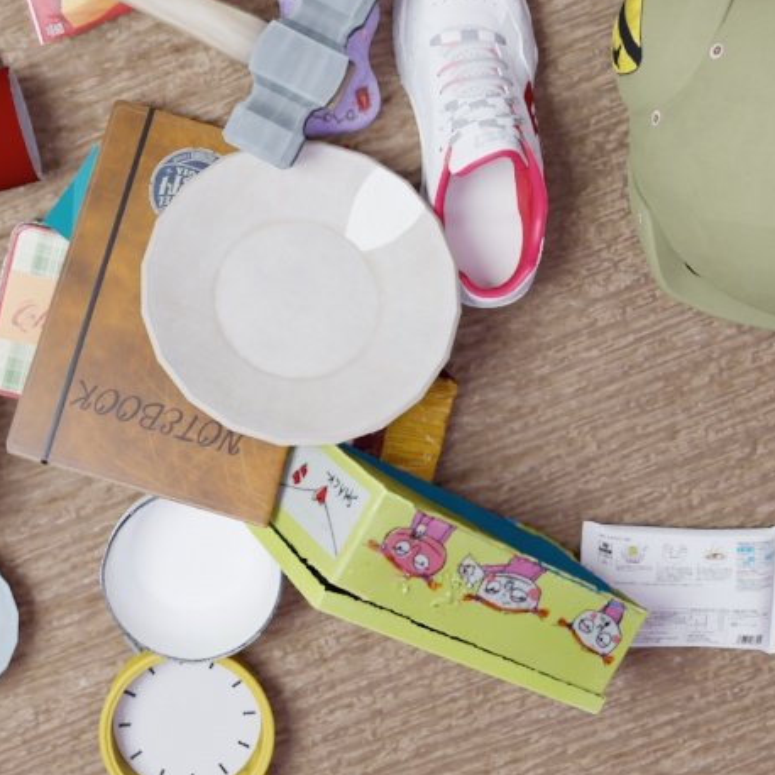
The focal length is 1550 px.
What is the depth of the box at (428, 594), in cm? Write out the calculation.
Edges: (277, 497), (624, 658)
Real size ≈ 23.3 cm
Apparent size = √((624 - 277)² + (658 - 497)²) = 383 px
Distance from the camera = focal length × real size / apparent size = 1550 × 23.3 / 383 = 94.3 cm
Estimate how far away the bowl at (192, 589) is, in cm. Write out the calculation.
Edges: (100, 578), (282, 578)
Real size ≈ 11.8 cm
Apparent size = 282 - 100 = 182 px
Distance from the camera = focal length × real size / apparent size = 1550 × 11.8 / 182 = 100.5 cm
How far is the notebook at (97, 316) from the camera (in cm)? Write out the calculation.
Edges: (218, 127), (118, 484)
Real size ≈ 22.7 cm
Apparent size = √((218 - 118)² + (484 - 127)²) = 371 px
Distance from the camera = focal length × real size / apparent size = 1550 × 22.7 / 371 = 94.8 cm
